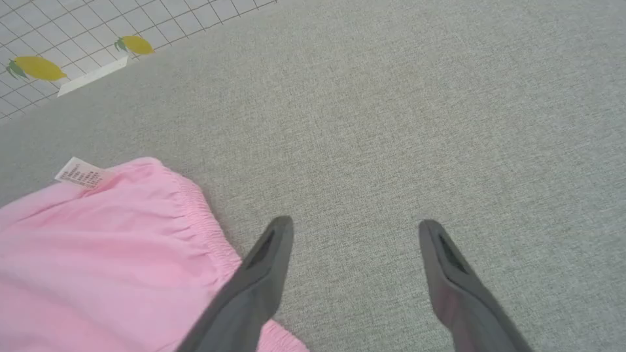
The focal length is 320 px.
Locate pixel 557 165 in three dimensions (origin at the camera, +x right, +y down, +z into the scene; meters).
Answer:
(0.145, -0.006, 0.179)

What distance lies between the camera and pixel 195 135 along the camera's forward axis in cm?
27.7

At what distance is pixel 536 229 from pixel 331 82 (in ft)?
0.58

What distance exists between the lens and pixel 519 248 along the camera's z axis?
162 mm

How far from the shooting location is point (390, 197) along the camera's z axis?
0.20 meters

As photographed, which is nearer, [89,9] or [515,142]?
[515,142]

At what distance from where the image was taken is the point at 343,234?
0.19 metres

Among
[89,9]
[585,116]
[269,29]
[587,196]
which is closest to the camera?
[587,196]

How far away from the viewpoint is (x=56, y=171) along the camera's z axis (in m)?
0.31

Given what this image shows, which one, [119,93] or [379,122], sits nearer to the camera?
[379,122]

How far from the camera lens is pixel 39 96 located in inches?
36.81

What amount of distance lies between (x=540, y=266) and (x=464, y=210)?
0.158 feet

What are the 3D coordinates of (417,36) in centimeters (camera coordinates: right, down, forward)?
(8.7, -11.5, 26.5)

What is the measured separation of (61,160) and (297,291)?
27.4 centimetres

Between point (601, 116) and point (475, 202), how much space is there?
99mm

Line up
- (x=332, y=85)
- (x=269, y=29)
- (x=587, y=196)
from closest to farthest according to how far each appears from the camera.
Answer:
(x=587, y=196)
(x=332, y=85)
(x=269, y=29)

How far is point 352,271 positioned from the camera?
18.1 centimetres

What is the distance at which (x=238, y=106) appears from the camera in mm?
279

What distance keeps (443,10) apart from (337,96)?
125mm

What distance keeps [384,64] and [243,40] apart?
0.16m

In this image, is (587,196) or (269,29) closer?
(587,196)

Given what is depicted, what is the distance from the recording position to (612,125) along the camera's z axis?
180 millimetres

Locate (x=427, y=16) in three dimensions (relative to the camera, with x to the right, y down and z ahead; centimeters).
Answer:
(9.9, -13.7, 27.7)
